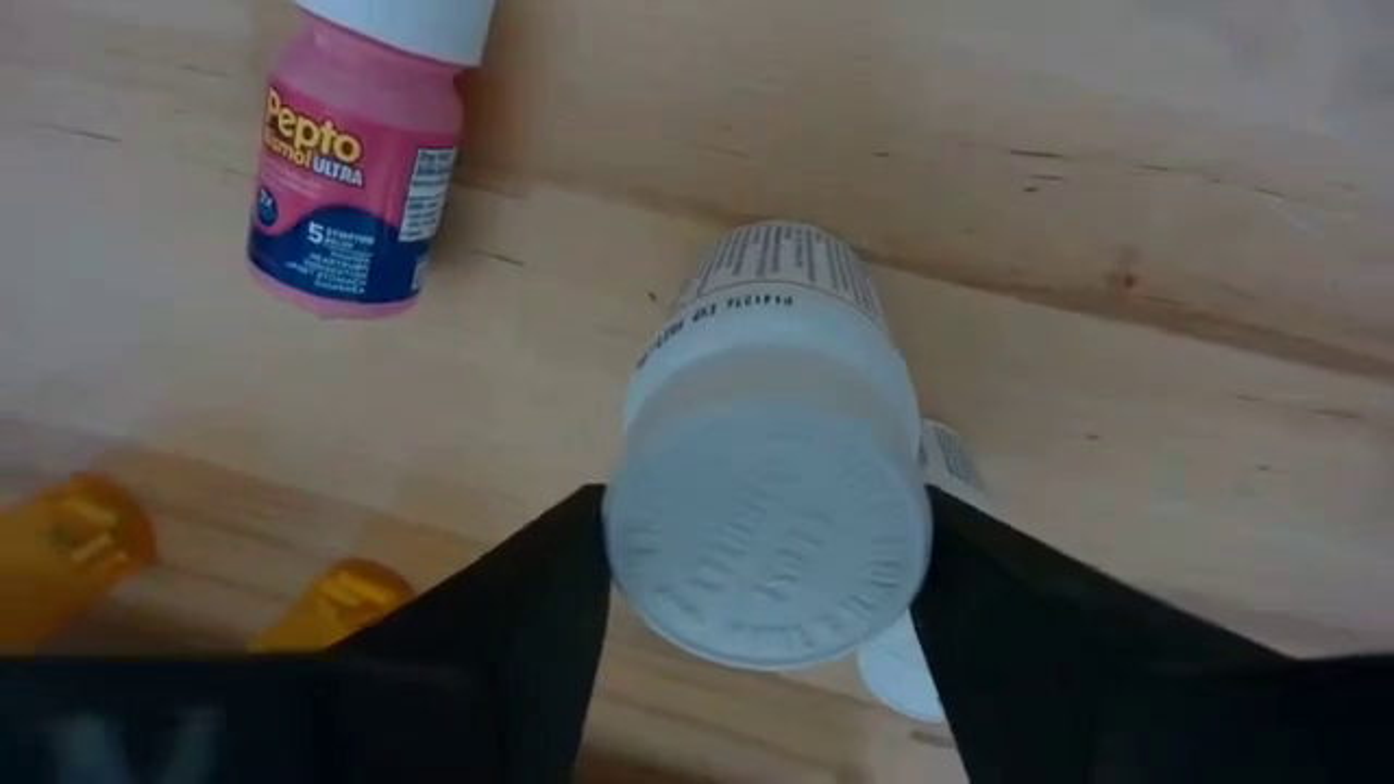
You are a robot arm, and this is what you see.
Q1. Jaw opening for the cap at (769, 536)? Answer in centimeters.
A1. about 4.1 centimeters

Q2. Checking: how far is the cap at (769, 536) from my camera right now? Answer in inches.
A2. about 3.5 inches

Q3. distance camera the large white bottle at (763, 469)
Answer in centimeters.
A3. about 8.7 centimeters

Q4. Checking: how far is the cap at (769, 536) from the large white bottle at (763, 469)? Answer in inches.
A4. about 0.4 inches

